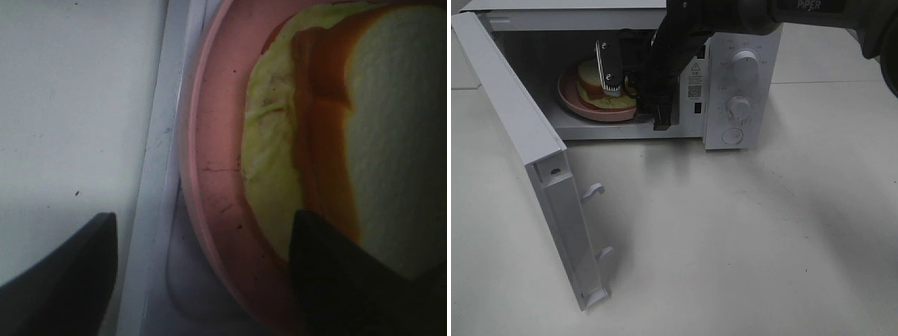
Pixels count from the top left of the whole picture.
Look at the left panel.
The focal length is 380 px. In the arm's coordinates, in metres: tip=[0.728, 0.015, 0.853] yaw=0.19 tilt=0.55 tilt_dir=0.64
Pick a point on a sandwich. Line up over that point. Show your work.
Sandwich: at (390, 125)
Going straight down, the gripper lands at: (109, 174)
Error right in the picture ≈ 0.108 m
Error up in the picture ≈ 0.030 m
Picture right, in the arm's axes = (cos(yaw), sin(yaw)) = (cos(0.19), sin(0.19)) = (0.982, 0.189)
Picture up, in the arm's axes = (-sin(yaw), cos(yaw)) = (-0.189, 0.982)
Move = error right * picture right + error up * picture up = 0.108 * (0.982, 0.189) + 0.030 * (-0.189, 0.982) = (0.100, 0.050) m
New position = tip + move = (0.728, 0.015) + (0.100, 0.050) = (0.828, 0.065) m
Distance to move = sqrt(0.100^2 + 0.050^2) = 0.112 m
Lined up to begin with (within 0.02 m)? 0.112 >= 0.02, so no
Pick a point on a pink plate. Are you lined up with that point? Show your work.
Pink plate: at (207, 170)
Going straight down, the gripper lands at: (109, 174)
Error right in the picture ≈ 0.031 m
Error up in the picture ≈ 0.009 m
Picture right, in the arm's axes = (cos(yaw), sin(yaw)) = (cos(0.19), sin(0.19)) = (0.982, 0.189)
Picture up, in the arm's axes = (-sin(yaw), cos(yaw)) = (-0.189, 0.982)
Move = error right * picture right + error up * picture up = 0.031 * (0.982, 0.189) + 0.009 * (-0.189, 0.982) = (0.029, 0.015) m
New position = tip + move = (0.728, 0.015) + (0.029, 0.015) = (0.757, 0.030) m
Distance to move = sqrt(0.029^2 + 0.015^2) = 0.033 m
Lined up (within 0.02 m)? 0.033 >= 0.02, so no
